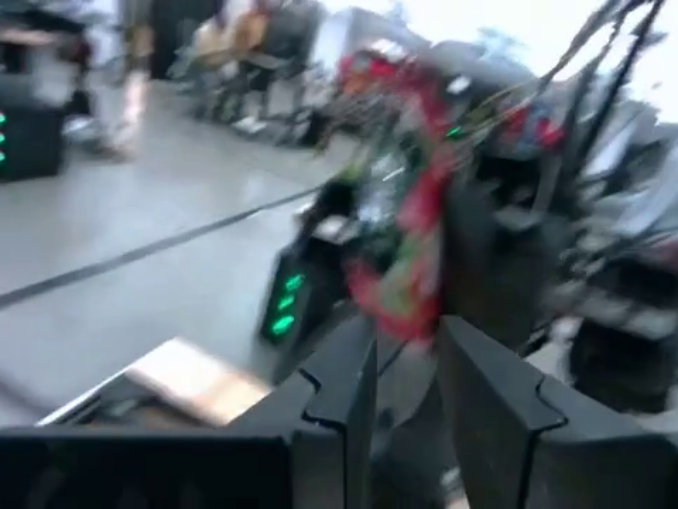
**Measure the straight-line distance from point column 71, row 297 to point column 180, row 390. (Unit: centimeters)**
approximately 183.1 cm

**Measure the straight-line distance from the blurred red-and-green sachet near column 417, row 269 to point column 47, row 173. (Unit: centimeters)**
approximately 371.5 cm

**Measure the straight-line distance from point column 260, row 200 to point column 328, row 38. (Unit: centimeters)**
approximately 187.9 cm

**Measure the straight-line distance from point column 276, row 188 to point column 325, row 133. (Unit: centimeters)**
approximately 101.3 cm

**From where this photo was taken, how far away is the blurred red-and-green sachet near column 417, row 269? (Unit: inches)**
approximately 6.1 in

